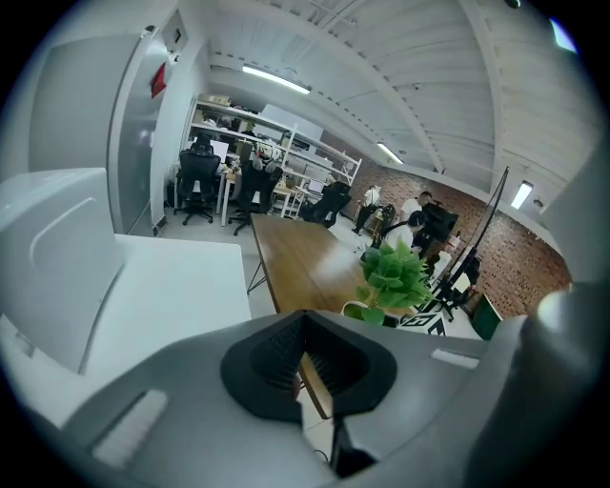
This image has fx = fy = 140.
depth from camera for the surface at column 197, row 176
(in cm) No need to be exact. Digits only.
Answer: 158
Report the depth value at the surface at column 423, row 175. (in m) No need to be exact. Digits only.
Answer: 3.65
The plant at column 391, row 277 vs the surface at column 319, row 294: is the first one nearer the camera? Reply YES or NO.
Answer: YES.
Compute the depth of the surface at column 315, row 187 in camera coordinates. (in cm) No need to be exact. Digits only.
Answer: 308
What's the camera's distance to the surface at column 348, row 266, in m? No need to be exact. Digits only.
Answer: 0.73
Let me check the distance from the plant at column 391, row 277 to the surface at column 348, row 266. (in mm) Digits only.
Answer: 479
